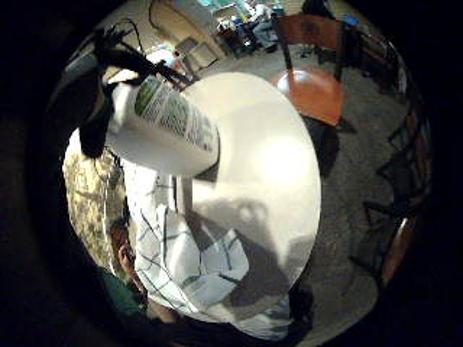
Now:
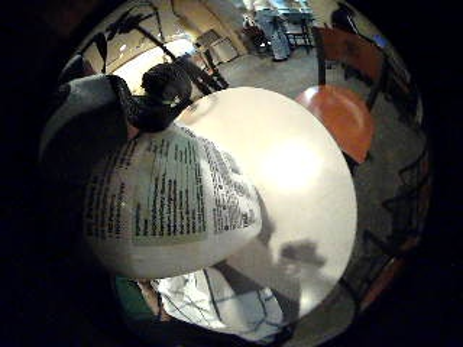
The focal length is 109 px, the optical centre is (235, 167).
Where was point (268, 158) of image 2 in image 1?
[220, 111]
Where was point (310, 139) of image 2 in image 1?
[250, 88]
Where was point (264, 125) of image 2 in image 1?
[219, 93]
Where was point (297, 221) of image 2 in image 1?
[245, 144]
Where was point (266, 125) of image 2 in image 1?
[221, 92]
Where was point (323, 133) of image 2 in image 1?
[261, 82]
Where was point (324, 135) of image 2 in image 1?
[262, 82]
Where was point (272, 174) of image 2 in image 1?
[223, 119]
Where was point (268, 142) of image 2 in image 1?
[221, 102]
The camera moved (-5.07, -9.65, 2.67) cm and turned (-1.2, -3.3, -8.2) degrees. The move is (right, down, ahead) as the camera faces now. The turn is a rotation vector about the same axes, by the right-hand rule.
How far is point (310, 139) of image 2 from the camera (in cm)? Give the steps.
In image 1: (250, 88)
Lens distortion: too large to triangulate
Depth by eye ~ 13.4 cm
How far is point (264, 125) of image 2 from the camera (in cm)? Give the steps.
In image 1: (219, 93)
Lens distortion: too large to triangulate
Depth by eye ~ 18.4 cm
